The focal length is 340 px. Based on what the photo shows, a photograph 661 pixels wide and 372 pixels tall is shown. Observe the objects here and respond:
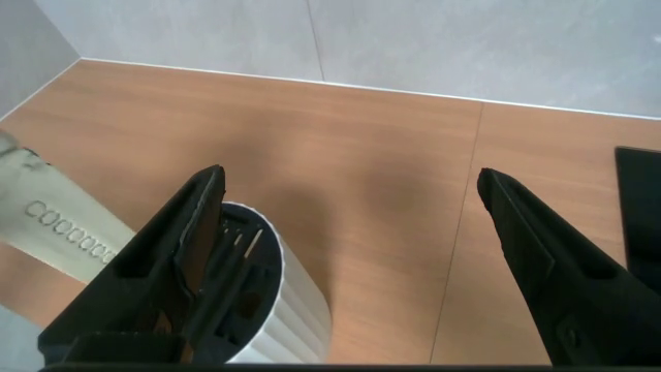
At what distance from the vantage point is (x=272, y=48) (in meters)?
0.68

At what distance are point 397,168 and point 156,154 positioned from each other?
47.1cm

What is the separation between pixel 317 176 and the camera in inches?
21.86

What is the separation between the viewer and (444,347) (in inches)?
14.53

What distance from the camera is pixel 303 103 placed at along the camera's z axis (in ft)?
2.25

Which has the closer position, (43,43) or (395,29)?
(395,29)

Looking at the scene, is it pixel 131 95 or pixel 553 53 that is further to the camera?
pixel 131 95

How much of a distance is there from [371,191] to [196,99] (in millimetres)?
486

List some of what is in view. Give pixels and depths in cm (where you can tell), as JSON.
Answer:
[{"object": "knife blade", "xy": [57, 238]}, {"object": "holder", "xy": [279, 305], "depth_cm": 24.7}]

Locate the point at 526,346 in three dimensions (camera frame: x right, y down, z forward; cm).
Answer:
(21.2, 17.4, 35.5)

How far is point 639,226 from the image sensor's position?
0.41m

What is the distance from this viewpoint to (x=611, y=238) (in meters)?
0.41

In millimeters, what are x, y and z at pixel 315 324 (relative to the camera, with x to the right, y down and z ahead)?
(-12, 139, 331)

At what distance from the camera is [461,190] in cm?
49.1

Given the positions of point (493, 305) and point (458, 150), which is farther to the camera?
point (458, 150)

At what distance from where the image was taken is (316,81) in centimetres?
71.1

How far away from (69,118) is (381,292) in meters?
0.87

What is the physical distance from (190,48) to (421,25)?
1.758 ft
